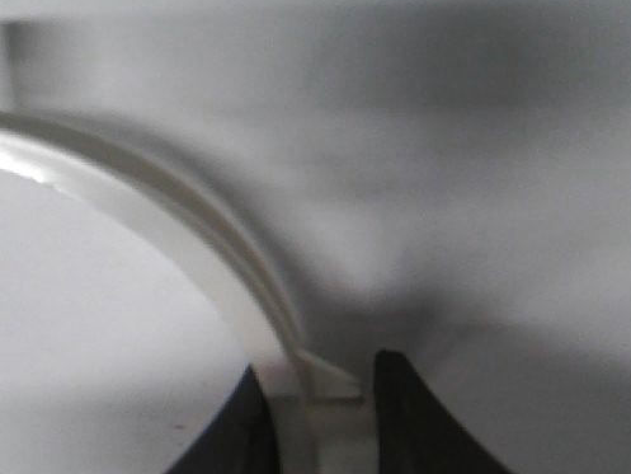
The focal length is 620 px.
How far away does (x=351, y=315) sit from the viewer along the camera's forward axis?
12.7cm

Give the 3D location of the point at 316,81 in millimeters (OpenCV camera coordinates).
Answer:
(0, -29, 118)

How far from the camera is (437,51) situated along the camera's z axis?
0.116 m

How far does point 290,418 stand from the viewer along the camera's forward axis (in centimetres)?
9.0

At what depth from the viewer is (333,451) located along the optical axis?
11.3 centimetres

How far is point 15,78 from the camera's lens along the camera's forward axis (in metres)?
0.118

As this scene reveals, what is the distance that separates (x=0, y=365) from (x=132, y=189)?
0.178 feet

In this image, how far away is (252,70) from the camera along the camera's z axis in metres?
0.118

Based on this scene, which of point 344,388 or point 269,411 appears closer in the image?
point 269,411

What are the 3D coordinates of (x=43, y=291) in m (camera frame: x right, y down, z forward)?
(-0.053, 0.011, 0.124)

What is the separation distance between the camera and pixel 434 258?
0.124 metres

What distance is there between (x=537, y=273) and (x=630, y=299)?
0.019 meters

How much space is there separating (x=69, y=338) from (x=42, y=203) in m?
0.028

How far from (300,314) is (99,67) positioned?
61 millimetres

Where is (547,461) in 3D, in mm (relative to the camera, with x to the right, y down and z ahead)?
(49, 47, 132)

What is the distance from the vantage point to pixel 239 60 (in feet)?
0.384

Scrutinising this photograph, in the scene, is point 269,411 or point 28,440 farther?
point 28,440

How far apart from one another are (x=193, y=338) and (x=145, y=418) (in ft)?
0.069

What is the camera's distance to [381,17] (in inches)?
4.54
